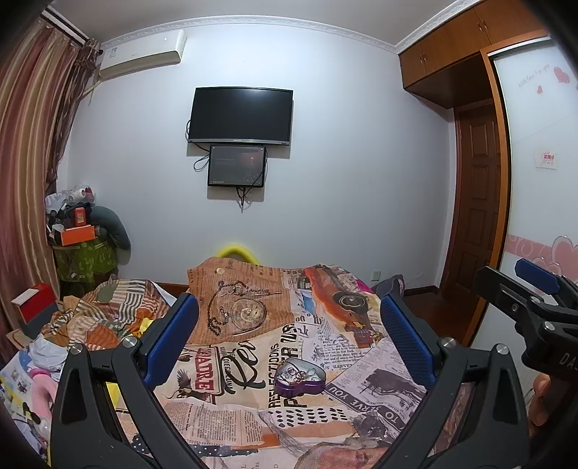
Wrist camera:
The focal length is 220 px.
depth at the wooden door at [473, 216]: 1.52 meters
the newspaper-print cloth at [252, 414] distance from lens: 0.27 meters
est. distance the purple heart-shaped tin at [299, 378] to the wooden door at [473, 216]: 2.09 meters
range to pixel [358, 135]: 1.60 meters
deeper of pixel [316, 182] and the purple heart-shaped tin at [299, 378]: pixel [316, 182]
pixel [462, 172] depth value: 1.64 meters
